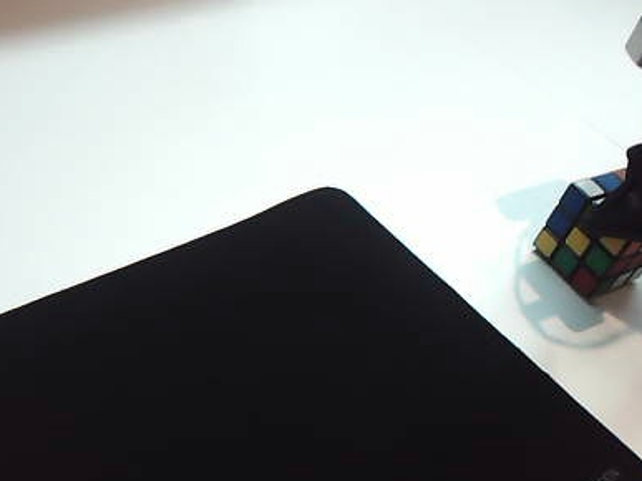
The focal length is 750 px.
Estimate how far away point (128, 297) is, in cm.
43.0
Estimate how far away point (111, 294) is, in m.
0.430
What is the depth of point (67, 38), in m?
0.587
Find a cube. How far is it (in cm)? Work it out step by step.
Location: (603, 264)
Edges: (568, 187), (616, 287)
Size in pixels = sqrt((616 - 568)^2 + (287 - 187)^2) = 111 px
Real size: about 7.8 cm
Depth = focal length * real size / size in pixels = 750 * 7.8 / 111 = 52.7 cm
